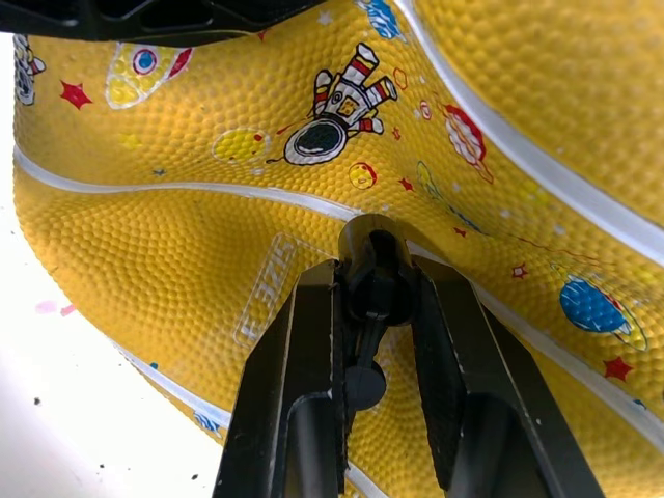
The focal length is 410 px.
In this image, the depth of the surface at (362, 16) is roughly 0.066 metres.
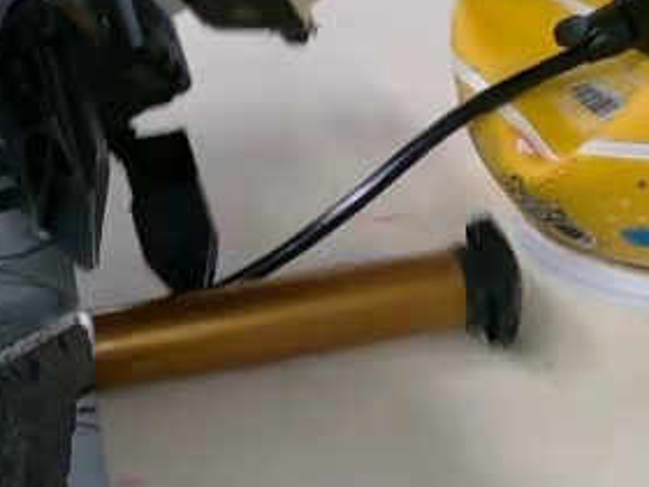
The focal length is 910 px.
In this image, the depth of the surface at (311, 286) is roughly 0.307 metres.
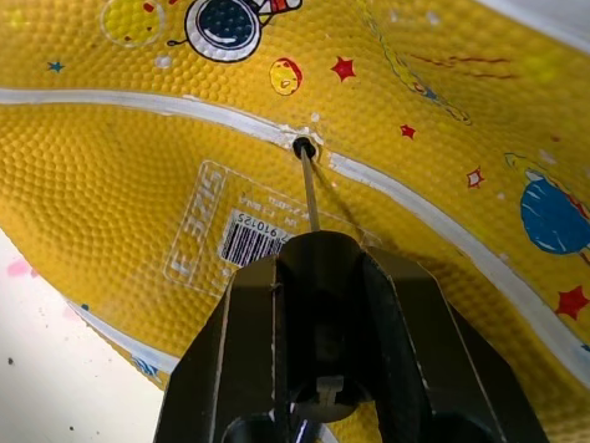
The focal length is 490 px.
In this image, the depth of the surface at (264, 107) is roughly 0.119 metres.
